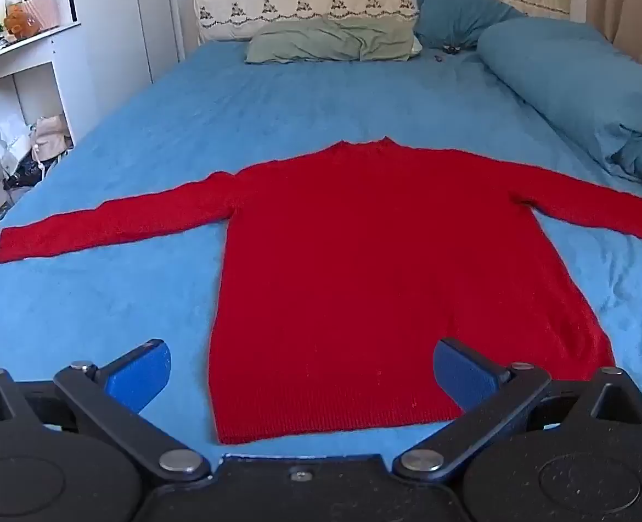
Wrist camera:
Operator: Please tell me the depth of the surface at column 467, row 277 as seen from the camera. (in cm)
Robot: ~47.6 cm
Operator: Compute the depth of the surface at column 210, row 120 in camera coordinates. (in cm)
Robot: ~90.0 cm
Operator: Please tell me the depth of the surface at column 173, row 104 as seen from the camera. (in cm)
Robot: ~101.3 cm
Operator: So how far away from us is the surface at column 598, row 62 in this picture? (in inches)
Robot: ~27.4 in
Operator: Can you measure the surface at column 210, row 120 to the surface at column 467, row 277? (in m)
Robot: ~0.701 m
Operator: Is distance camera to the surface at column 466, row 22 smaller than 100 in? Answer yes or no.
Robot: yes
